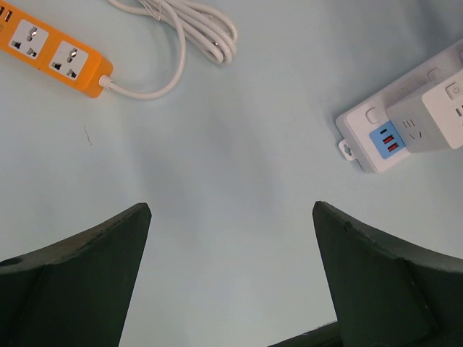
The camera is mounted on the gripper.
Q1. If a divider were set up midway between the orange power strip located at (27,39) and the white power strip located at (359,123), which compartment would the white power strip located at (359,123) end up in, from the camera's view: left or right?
A1. right

Q2. From the camera's view, which of the two is not the leftmost: the white power strip located at (359,123) or the orange power strip located at (27,39)?
A2. the white power strip

